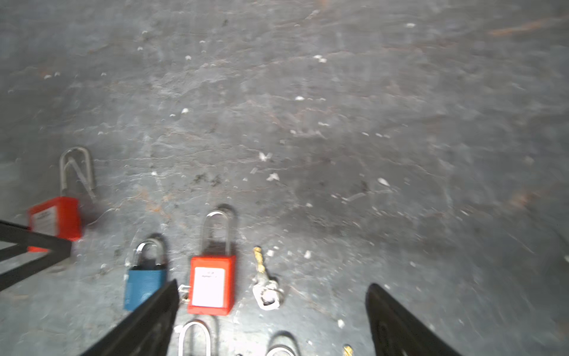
How far must the end effector travel sideways and vertically to aim directly at the loose key near <266, 293>?
Jog 0.004 m to the left and 0.093 m down.
What distance along the pointing axis separates the jaws from the loose key near <266, 293>?
Roughly 0.065 m.
